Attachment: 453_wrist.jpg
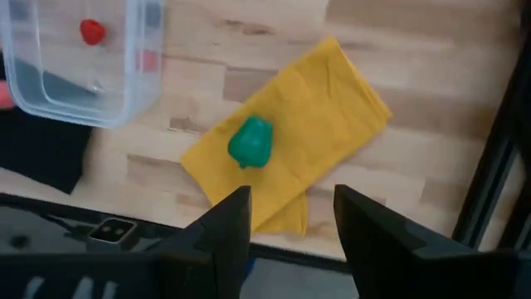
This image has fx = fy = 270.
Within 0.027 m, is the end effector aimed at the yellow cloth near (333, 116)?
no
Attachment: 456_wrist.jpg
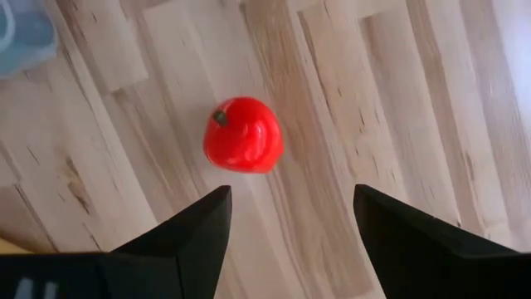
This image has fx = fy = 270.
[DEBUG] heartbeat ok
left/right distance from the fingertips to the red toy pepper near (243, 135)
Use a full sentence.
For the fingers to line up with the red toy pepper near (243, 135), the hand should shift 0.028 m to the left.
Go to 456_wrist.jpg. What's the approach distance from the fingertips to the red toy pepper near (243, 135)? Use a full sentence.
The remaining forward travel before the fingers are even with the red toy pepper near (243, 135) is 0.076 m.
